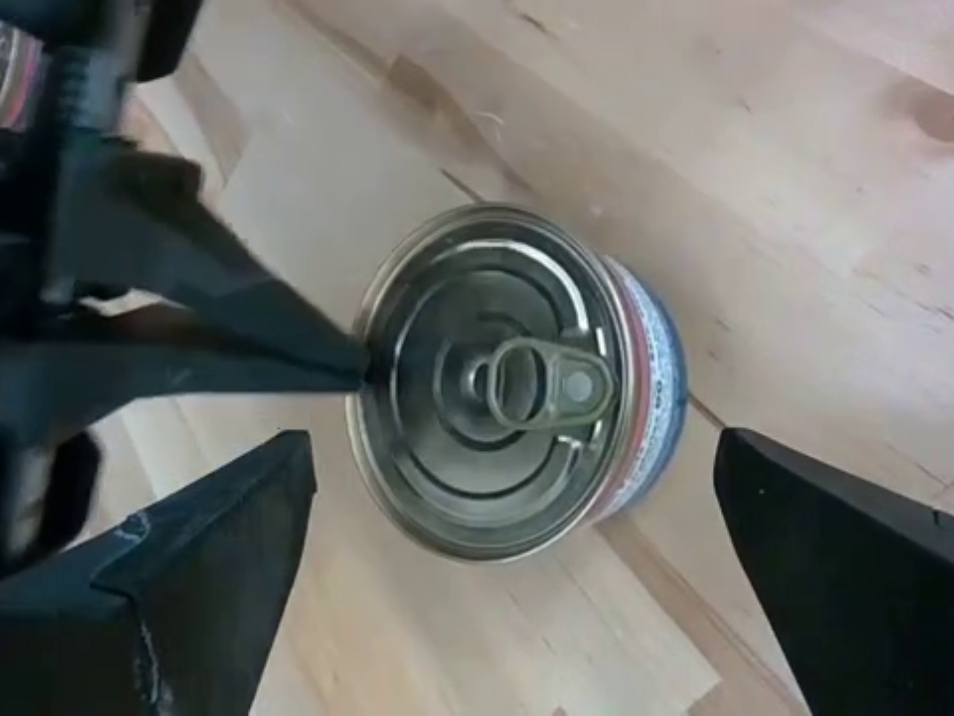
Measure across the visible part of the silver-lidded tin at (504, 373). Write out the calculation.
Physical size: about 8.1 cm
Edges: (429, 224), (578, 521)
Apparent size = sqrt((578 - 429)^2 + (521 - 224)^2) = 332 px
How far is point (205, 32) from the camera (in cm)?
33.8
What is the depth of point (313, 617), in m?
0.246
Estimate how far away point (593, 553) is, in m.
0.178
